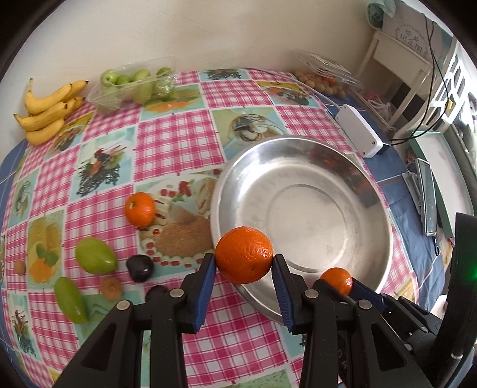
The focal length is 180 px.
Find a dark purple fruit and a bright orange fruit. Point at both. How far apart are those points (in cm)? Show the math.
Dark purple fruit: pixel (140, 268), depth ~ 14.7 cm
Bright orange fruit: pixel (244, 254), depth ~ 10.9 cm
Offset in the image plane ~ 10.0 cm
Depth offset = 14.7 - 10.9 = 3.8 cm
Straight-line distance = sqrt(offset in the image plane**2 + depth offset**2) = sqrt(10.0**2 + 3.8**2) = 10.7 cm
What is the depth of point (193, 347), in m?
0.138
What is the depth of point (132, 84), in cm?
21.8
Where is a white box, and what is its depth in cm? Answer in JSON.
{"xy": [359, 130], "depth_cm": 27.2}
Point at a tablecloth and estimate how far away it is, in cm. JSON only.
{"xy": [176, 131], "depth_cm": 24.6}
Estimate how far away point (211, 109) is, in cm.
27.2
